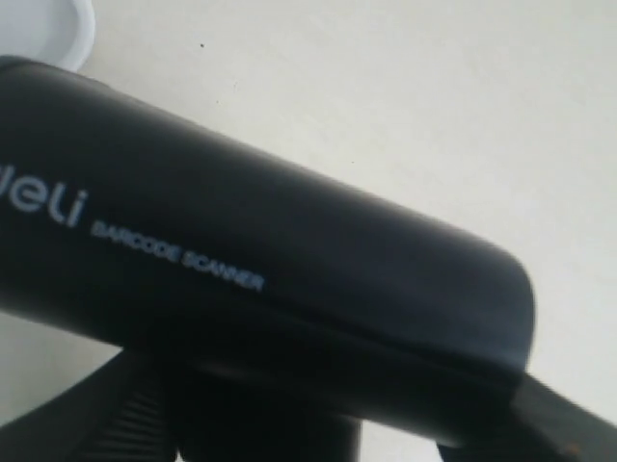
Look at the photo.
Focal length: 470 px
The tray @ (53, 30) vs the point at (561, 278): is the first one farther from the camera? no
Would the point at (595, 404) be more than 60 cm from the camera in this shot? no
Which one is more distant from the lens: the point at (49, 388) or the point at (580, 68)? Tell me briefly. The point at (580, 68), by depth.
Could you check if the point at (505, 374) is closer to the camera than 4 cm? no
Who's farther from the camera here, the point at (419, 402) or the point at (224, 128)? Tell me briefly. The point at (224, 128) lies farther out.
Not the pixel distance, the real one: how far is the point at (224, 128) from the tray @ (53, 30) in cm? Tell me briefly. I get 8.1 cm.
